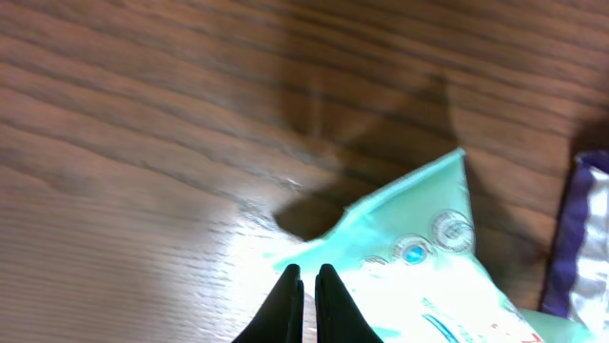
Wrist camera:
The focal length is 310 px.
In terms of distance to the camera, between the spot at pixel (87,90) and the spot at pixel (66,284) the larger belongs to the spot at pixel (66,284).
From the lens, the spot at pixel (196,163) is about 13.0 cm away.
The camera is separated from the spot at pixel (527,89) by 12.6 cm.
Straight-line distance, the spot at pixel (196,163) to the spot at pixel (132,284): 7.1 cm.
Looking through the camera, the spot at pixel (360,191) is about 13.6 cm away.
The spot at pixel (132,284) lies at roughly 14.7 cm from the camera.
